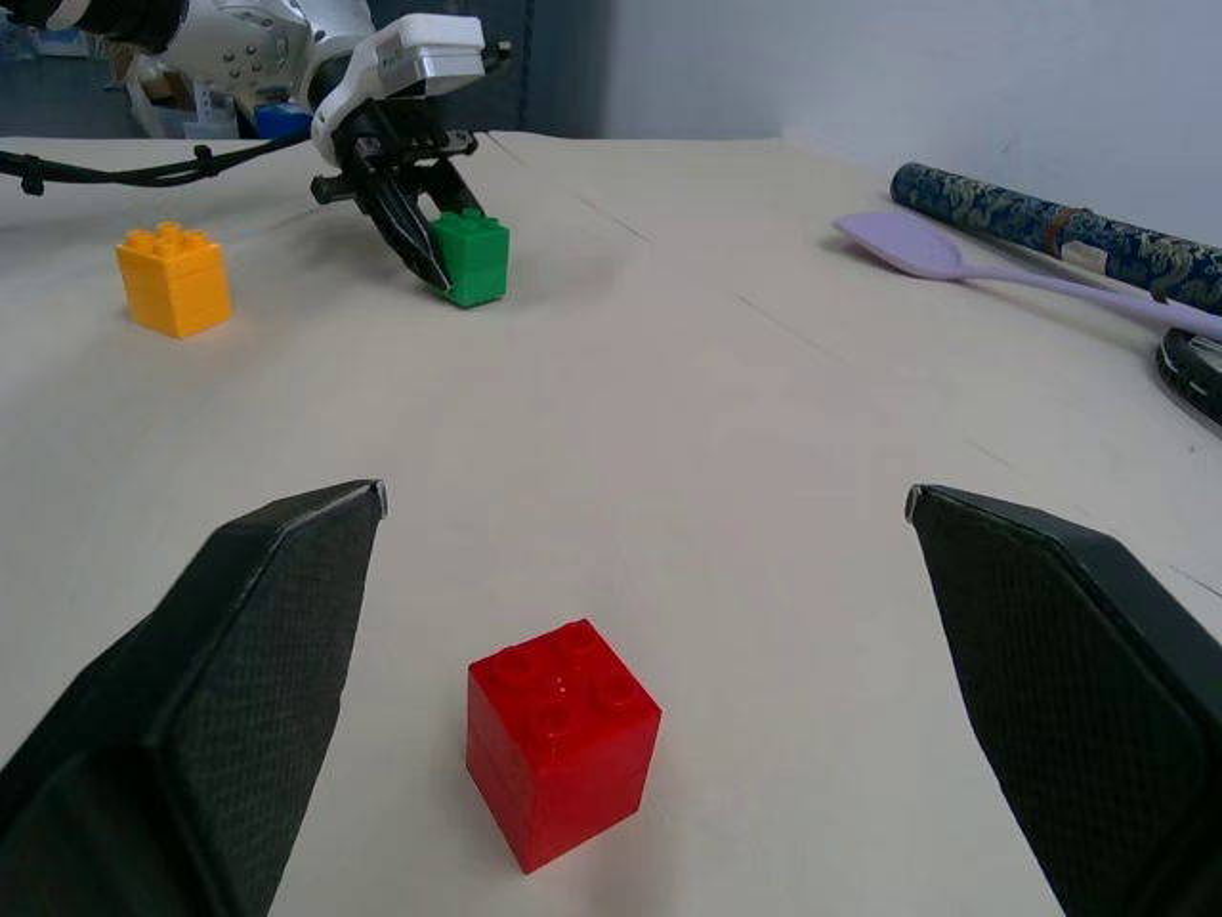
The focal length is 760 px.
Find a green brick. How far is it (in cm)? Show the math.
Location: (472, 239)
Edges: (467, 210), (484, 302)
Apparent size = sqrt((484 - 467)^2 + (302 - 210)^2) = 94 px
Real size: about 4.8 cm
Distance = focal length * real size / apparent size = 760 * 4.8 / 94 = 38.8 cm
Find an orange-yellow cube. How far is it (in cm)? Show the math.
Location: (172, 268)
Edges: (162, 223), (188, 335)
Apparent size = sqrt((188 - 162)^2 + (335 - 223)^2) = 115 px
Real size: about 4.8 cm
Distance = focal length * real size / apparent size = 760 * 4.8 / 115 = 31.7 cm
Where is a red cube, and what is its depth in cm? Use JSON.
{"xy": [562, 725], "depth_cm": 14.6}
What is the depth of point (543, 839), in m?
0.153
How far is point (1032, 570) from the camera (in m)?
0.074
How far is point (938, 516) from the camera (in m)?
0.094
